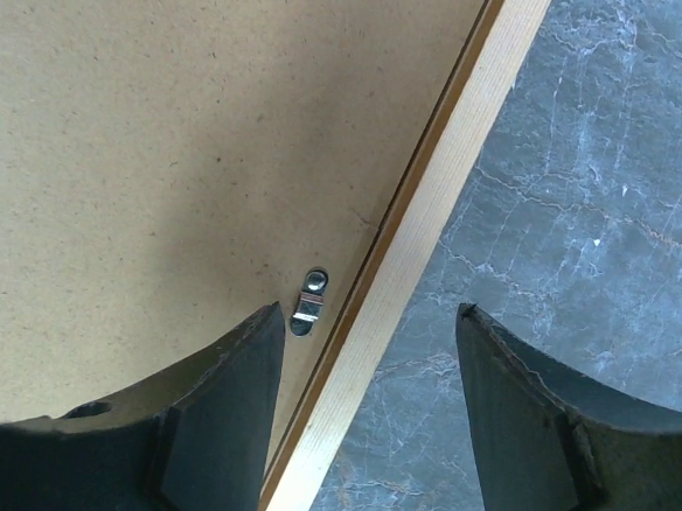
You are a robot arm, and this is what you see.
* **estimated depth of point 168,406:** 77 mm
* **farther target (point 563,298, point 500,33):** point 563,298
* **point 278,358 observed depth:** 139 mm
* **lens-to-point 46,146 distance:** 129 mm
* **sensor-to-point 312,418 distance:** 161 mm
* **distance from camera to point 303,156:** 149 mm
